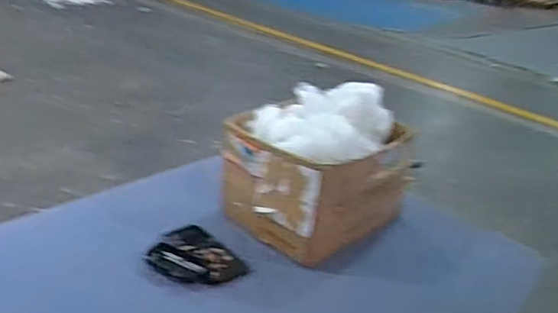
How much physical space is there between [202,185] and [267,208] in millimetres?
223

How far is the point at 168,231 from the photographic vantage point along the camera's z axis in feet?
3.46

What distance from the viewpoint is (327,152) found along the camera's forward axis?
948 mm

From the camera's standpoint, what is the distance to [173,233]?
1.05 meters

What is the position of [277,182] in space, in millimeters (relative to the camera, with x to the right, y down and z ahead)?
(-3, 45, 1011)

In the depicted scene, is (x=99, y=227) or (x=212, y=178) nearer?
(x=99, y=227)

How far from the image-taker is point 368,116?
1011mm

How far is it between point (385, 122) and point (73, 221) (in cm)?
60.8

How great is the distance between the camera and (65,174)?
2743 mm

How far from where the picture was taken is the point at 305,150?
965 millimetres

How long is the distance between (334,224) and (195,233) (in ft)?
0.81

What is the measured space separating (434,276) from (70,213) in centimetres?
66.8

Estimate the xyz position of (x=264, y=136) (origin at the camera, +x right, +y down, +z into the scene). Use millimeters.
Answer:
(-25, -36, 1049)

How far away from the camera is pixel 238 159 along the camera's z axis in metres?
1.06

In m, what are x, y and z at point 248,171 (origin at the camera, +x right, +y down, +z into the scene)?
(-0.054, 0.027, 1.046)

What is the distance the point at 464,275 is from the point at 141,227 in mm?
578

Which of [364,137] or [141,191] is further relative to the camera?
[141,191]

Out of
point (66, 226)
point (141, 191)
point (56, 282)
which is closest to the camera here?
point (56, 282)

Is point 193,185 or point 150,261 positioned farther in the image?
point 193,185

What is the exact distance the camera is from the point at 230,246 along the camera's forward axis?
3.296 feet

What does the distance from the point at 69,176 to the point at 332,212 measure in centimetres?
203.6

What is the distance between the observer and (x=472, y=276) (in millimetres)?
1013

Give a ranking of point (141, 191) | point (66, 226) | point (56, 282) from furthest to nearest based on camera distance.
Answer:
point (141, 191) → point (66, 226) → point (56, 282)
